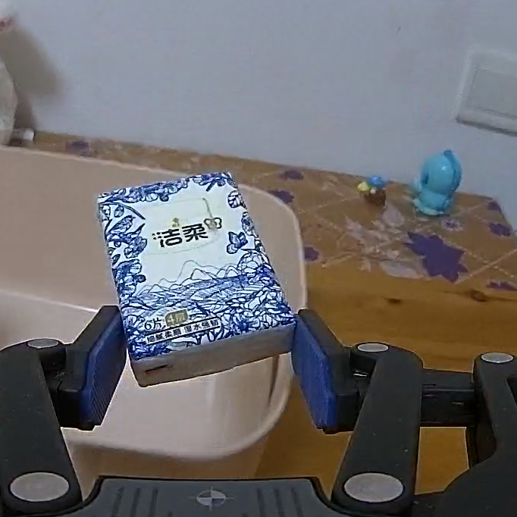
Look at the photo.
1. For my lab report, what is the width of the tissue pack?
4.0 centimetres
